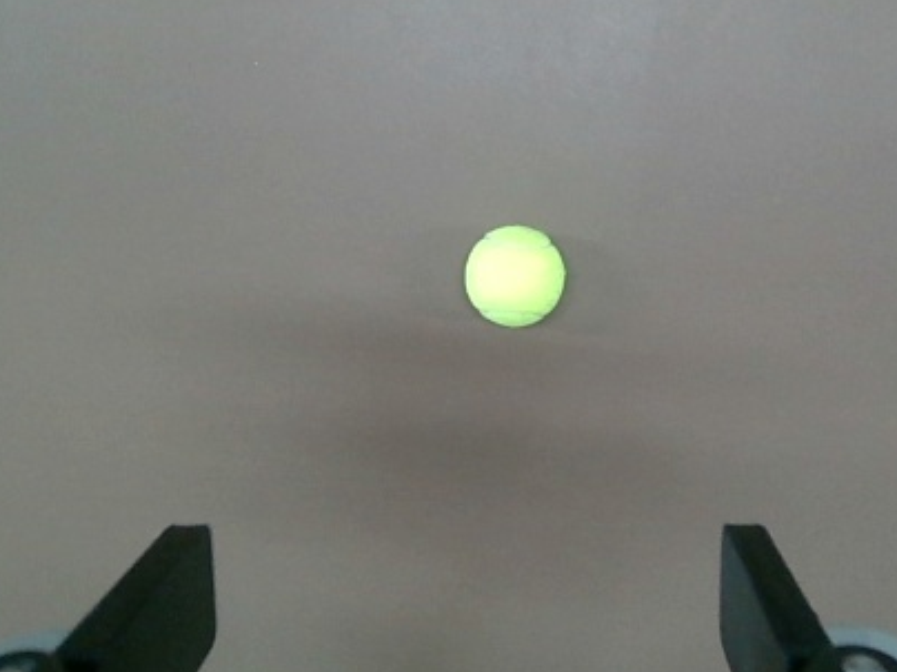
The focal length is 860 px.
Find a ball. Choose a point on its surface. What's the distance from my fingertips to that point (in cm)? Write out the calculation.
Where the fingertips would meet: at (470, 538), depth ≈ 16.4 cm
Ball: at (513, 278), depth ≈ 54.8 cm
Ahead = object depth - fingertip depth = 54.8 - 16.4 = 38.4 cm
Right of the fingertips ≈ 0.4 cm
Down from the fingertips ≈ -2.1 cm
Distance = √(ahead² + right² + down²) = √(38.4² + 0.4² + (-2.1)²) = 38.5 cm
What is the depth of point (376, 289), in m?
0.603
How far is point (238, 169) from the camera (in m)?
0.597
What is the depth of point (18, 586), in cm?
62.9
